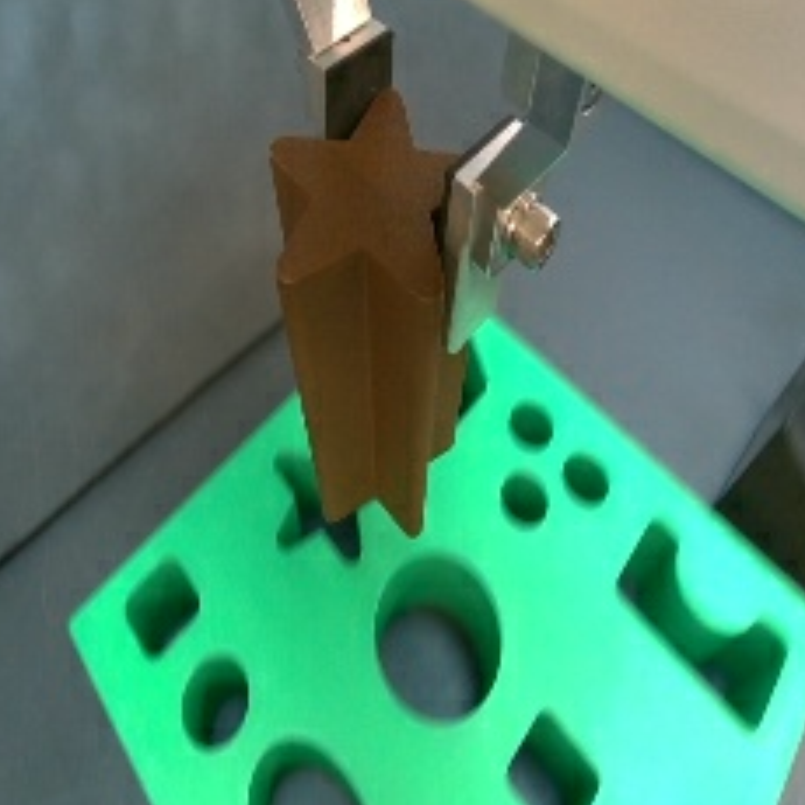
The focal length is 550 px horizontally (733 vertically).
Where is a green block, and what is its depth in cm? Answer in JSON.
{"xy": [631, 649], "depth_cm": 22.8}
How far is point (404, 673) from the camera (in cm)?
26.8
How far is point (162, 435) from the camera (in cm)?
33.4
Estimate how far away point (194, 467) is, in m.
0.324
